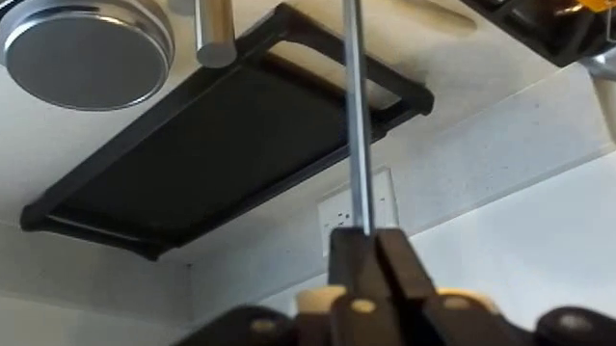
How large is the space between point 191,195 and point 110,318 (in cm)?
25.7

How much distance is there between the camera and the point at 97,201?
88.5cm

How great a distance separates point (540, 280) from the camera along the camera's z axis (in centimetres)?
74.6

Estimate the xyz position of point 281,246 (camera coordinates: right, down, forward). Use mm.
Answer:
(-38, 104, 1002)

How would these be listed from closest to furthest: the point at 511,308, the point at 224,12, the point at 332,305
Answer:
the point at 332,305, the point at 224,12, the point at 511,308

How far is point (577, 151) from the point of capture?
749mm

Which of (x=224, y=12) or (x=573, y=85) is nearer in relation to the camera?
(x=224, y=12)

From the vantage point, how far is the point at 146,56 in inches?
24.37

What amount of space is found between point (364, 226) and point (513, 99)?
67.8cm

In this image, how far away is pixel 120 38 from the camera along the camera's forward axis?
595mm

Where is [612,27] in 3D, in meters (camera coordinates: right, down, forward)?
(0.267, -0.128, 0.663)

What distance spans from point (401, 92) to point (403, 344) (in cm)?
64.0

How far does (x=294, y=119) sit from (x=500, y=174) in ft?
0.771

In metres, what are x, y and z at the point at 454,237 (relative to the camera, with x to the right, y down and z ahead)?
(0.165, 0.074, 0.825)

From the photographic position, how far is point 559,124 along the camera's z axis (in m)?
0.768

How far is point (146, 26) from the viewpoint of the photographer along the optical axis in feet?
1.955

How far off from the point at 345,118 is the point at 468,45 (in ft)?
0.470

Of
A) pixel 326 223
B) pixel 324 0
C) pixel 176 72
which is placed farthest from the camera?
pixel 326 223

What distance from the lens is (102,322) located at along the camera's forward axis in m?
0.998

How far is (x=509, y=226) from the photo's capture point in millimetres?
785

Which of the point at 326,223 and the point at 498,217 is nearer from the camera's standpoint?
the point at 498,217

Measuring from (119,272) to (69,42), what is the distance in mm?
532

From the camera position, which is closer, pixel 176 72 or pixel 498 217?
pixel 176 72
